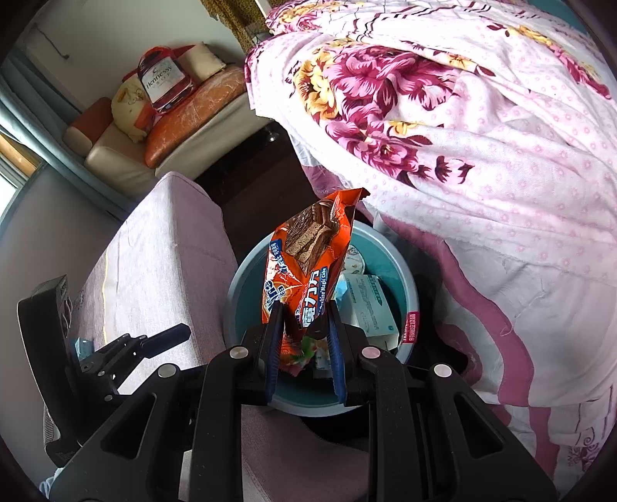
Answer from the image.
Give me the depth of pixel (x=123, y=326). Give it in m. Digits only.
0.296
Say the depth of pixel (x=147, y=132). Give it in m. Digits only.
1.042
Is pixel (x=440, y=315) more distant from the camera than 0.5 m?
no
